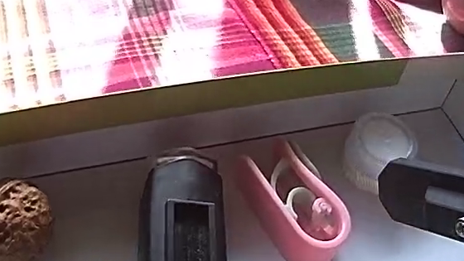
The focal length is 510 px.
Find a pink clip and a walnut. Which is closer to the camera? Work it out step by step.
Pink clip: at (303, 216), depth ≈ 16.9 cm
Walnut: at (13, 216), depth ≈ 14.7 cm
Compare the depths: 14.7 < 16.9
Closer: walnut
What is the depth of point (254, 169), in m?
0.170
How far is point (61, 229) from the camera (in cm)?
17.2
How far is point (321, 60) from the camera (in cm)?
23.8
